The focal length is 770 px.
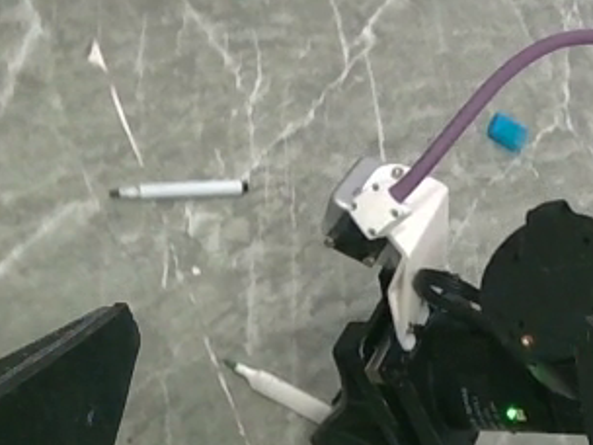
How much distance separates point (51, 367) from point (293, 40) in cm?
51.4

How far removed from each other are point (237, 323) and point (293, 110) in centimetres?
17.9

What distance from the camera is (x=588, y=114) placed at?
72.7 cm

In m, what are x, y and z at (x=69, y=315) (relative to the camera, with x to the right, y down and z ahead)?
(-0.122, 0.050, 0.428)

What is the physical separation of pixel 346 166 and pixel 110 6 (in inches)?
7.75

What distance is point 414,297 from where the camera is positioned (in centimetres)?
34.1

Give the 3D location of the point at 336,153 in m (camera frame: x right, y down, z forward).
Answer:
(0.030, -0.051, 0.564)

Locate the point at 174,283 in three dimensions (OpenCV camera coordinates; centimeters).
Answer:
(-7.1, 3.6, 46.1)

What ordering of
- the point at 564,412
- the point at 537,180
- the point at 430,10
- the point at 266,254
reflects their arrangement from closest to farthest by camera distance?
the point at 564,412, the point at 266,254, the point at 537,180, the point at 430,10

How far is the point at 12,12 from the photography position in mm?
510

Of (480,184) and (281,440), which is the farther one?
(480,184)

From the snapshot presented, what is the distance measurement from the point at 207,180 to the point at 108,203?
2.57 inches

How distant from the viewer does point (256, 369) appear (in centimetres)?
45.4

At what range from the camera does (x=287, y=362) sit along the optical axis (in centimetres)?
46.5

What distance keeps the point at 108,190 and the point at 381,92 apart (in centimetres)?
24.6

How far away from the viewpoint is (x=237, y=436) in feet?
1.41

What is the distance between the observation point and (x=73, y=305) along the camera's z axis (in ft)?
1.42

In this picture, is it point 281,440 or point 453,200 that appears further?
point 453,200

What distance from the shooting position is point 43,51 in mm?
506

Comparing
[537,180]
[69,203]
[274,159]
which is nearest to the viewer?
[69,203]

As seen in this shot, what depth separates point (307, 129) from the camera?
1.852ft

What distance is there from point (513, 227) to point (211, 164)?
25.1cm

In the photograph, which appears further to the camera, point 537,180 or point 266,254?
point 537,180
